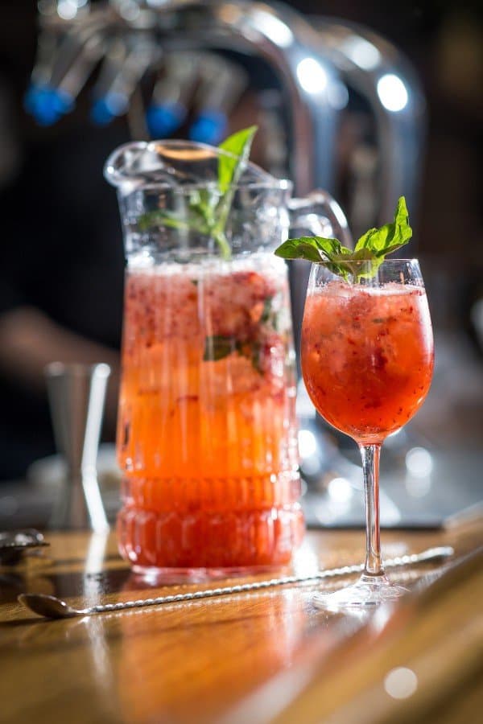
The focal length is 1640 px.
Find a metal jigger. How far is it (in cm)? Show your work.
Position in the image: (79, 441)
Edges: (76, 365), (84, 529)
Span in the image = sqrt((84 - 76)^2 + (529 - 365)^2) = 164 px
Actual span ≈ 12.2 cm
Distance = focal length * actual span / span in the image = 1640 * 12.2 / 164 = 122.0 cm
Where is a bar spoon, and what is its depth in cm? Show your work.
Position in the image: (67, 610)
Edges: (18, 600), (453, 552)
Span in the image = sqrt((453 - 18)^2 + (600 - 552)^2) = 438 px
Actual span ≈ 24.1 cm
Distance = focal length * actual span / span in the image = 1640 * 24.1 / 438 = 90.2 cm
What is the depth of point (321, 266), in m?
0.918
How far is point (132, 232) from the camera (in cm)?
101.7
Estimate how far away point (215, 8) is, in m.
1.349
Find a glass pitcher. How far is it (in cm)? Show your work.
Position in the image: (208, 363)
Edges: (201, 144), (211, 572)
Span in the image = sqrt((211 - 201)^2 + (572 - 144)^2) = 428 px
Actual span ≈ 26.0 cm
Distance = focal length * actual span / span in the image = 1640 * 26.0 / 428 = 99.6 cm
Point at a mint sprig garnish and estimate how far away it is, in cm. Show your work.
Position in the image: (210, 198)
Edges: (184, 228), (257, 127)
Span in the image = sqrt((257 - 184)^2 + (228 - 127)^2) = 125 px
Actual span ≈ 7.6 cm
Distance = focal length * actual span / span in the image = 1640 * 7.6 / 125 = 99.7 cm
